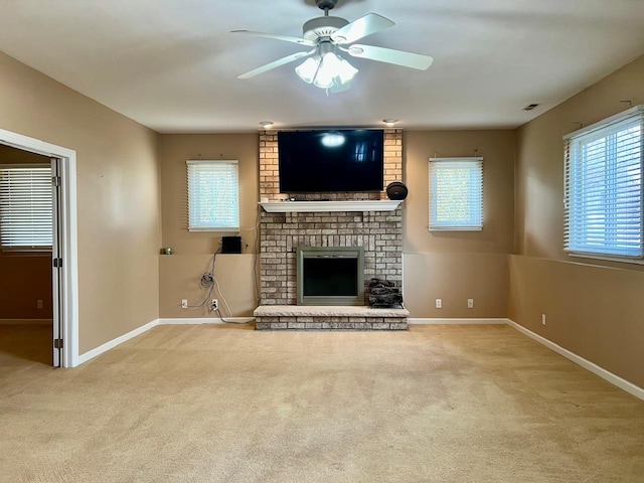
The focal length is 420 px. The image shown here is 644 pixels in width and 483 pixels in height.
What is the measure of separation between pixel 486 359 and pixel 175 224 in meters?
4.38

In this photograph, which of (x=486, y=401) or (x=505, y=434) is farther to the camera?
(x=486, y=401)

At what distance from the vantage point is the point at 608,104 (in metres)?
3.74

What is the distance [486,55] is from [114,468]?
374 cm

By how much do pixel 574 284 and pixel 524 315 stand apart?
1.24 meters

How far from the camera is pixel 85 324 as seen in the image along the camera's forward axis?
13.9ft

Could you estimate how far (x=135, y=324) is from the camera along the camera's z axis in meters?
5.27

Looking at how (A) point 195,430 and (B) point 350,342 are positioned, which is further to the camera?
(B) point 350,342

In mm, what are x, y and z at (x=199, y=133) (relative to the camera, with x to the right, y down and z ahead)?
(-1722, -1524, 5934)

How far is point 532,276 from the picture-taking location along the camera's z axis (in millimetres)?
5016

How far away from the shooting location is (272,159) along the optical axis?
5812 mm

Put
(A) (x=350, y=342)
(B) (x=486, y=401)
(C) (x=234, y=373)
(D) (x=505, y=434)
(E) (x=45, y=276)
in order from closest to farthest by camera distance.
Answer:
(D) (x=505, y=434) → (B) (x=486, y=401) → (C) (x=234, y=373) → (A) (x=350, y=342) → (E) (x=45, y=276)

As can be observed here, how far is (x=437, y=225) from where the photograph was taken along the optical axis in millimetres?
5844

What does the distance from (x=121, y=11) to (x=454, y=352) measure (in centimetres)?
412

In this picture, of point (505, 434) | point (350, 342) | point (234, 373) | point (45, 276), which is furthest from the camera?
point (45, 276)

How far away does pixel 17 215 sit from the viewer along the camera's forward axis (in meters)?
5.80

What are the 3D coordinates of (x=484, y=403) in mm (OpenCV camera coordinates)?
(1210, 1202, 3135)

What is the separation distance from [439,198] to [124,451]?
15.5ft

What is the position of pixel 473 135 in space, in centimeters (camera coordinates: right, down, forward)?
(210, -147, 583)

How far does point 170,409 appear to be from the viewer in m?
3.07

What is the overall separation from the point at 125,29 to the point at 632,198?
13.2ft

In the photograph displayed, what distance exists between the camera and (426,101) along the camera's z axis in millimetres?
4465

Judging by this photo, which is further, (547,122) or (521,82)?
(547,122)
